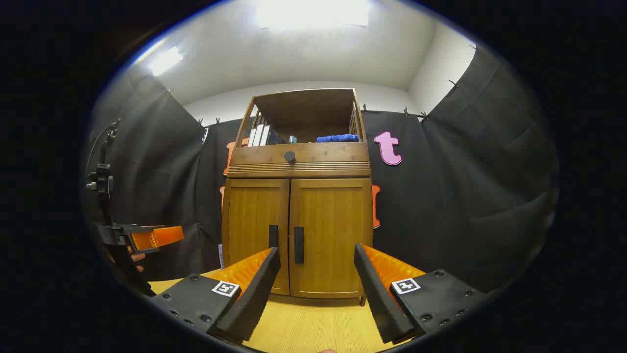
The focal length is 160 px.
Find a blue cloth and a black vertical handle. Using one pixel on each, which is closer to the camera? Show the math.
Blue cloth: pixel (347, 138), depth ≈ 62.5 cm
Black vertical handle: pixel (299, 248), depth ≈ 45.9 cm
Compare the depths: 45.9 < 62.5
Answer: black vertical handle
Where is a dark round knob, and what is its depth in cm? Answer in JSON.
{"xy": [290, 156], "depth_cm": 54.9}
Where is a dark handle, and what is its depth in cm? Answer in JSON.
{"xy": [273, 229], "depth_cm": 47.8}
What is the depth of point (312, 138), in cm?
107.2
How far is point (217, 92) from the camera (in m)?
2.177
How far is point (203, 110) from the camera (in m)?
2.141
